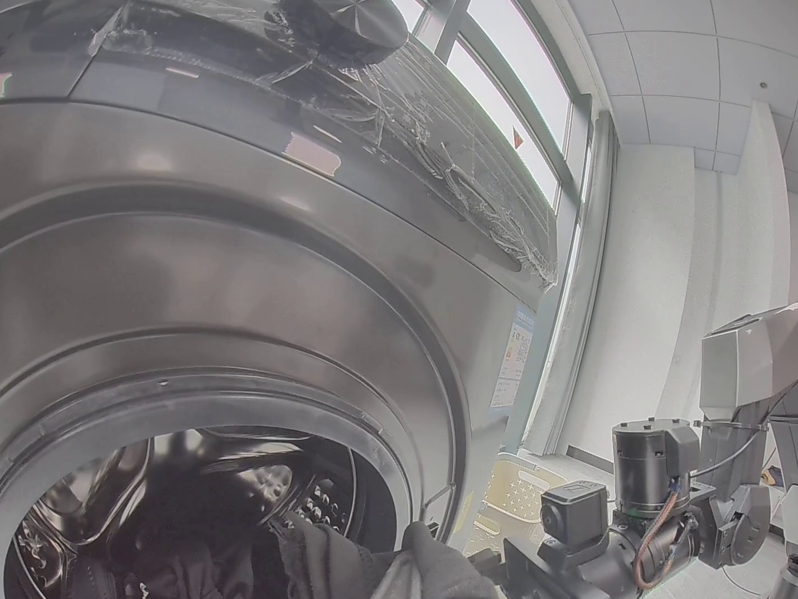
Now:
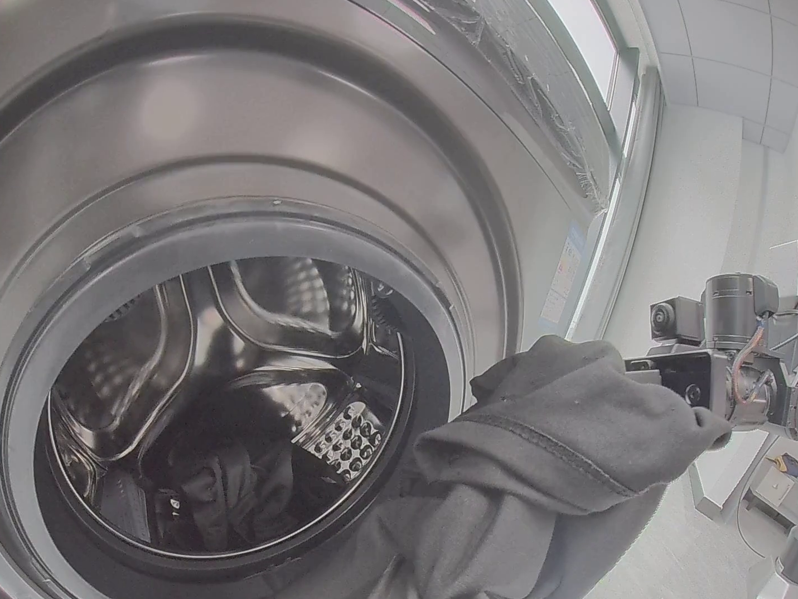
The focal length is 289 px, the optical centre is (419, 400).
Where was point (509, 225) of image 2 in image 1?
[440, 334]
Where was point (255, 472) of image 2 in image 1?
[217, 567]
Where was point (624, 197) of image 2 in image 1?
[585, 242]
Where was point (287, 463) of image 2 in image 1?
[247, 561]
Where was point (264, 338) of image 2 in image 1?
[223, 430]
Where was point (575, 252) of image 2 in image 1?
[524, 334]
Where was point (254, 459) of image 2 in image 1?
[216, 554]
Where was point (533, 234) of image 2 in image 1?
[472, 333]
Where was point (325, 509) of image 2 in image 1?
out of view
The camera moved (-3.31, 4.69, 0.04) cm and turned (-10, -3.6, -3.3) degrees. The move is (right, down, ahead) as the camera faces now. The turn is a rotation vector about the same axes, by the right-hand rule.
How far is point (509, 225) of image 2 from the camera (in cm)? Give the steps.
Match in image 1: (440, 334)
Lens distortion: too large to triangulate
Estimated depth ≈ 17.7 cm
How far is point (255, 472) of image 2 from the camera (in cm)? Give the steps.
Match in image 1: (217, 567)
Lens distortion: too large to triangulate
Estimated depth ≈ 30.0 cm
